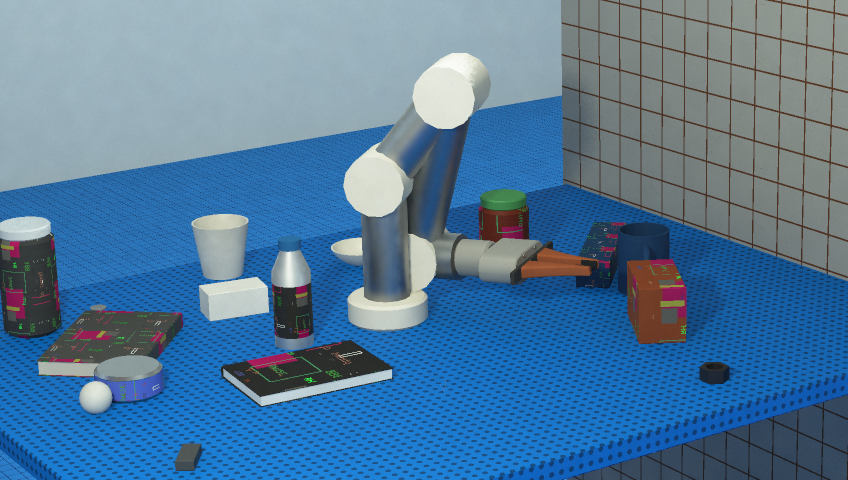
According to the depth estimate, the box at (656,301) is 2.7 m from the camera.
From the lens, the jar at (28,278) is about 2.8 m away.
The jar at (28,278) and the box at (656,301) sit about 0.8 m from each other.
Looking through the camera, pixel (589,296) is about 2.9 m away.
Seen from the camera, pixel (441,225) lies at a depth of 2.8 m.
